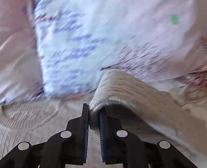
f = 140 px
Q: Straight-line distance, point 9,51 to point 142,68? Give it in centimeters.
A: 29.8 centimeters
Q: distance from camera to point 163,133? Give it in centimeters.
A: 10.5 centimeters
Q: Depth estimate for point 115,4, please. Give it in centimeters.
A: 21.7 centimeters
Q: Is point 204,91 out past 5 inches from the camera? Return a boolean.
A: true
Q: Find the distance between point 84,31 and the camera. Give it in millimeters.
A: 239 millimeters
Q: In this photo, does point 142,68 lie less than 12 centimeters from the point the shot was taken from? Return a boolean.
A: false
